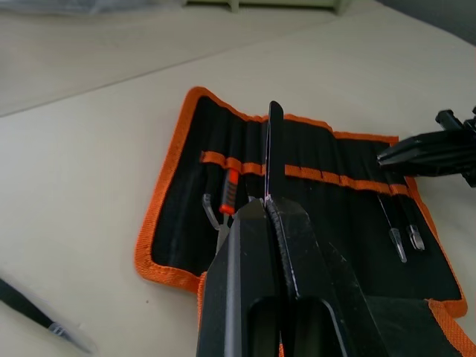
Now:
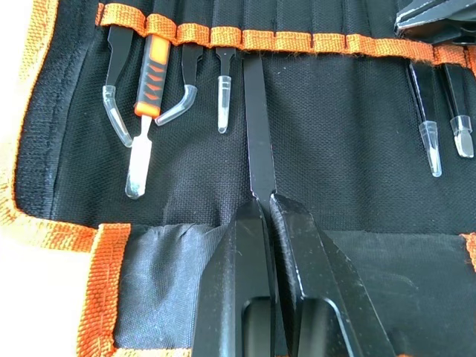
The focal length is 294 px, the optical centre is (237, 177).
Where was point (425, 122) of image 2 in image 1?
[391, 229]
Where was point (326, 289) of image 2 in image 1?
on the gripper
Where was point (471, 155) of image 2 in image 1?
[423, 248]
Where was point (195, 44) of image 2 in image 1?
[253, 174]
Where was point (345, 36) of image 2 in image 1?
[339, 176]
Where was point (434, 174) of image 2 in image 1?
[402, 260]
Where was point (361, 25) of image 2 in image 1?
[346, 171]
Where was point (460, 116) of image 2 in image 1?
[411, 225]
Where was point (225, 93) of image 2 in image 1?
hidden
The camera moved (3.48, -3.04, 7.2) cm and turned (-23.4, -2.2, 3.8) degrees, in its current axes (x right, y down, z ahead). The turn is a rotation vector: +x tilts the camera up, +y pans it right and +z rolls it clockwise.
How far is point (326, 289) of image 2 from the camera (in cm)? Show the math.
Same point in image 1: it moves with the camera, so can't triangulate
Depth ≈ 5.8 cm
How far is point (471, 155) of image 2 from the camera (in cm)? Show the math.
Same point in image 1: (423, 248)
Lens distortion: too large to triangulate
Depth ≈ 12.8 cm
